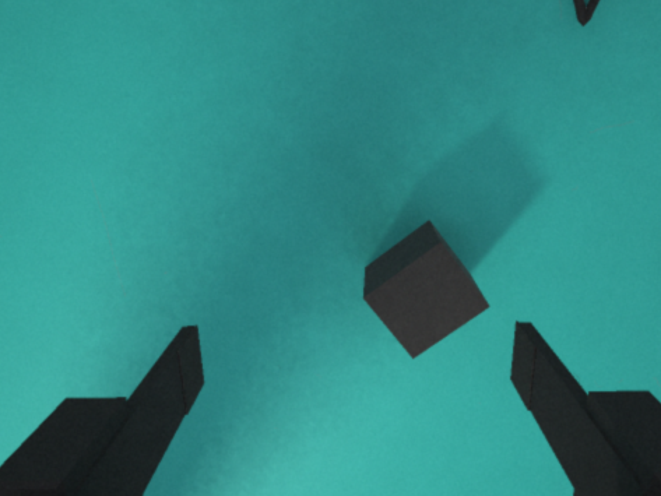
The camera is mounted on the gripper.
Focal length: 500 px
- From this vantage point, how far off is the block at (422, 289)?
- 0.255 m
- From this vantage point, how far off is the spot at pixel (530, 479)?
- 0.342 m
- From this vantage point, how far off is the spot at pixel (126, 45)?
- 0.293 m
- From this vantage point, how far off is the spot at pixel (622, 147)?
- 0.281 m
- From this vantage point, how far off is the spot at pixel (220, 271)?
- 0.322 m
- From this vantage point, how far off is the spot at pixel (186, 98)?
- 0.297 m
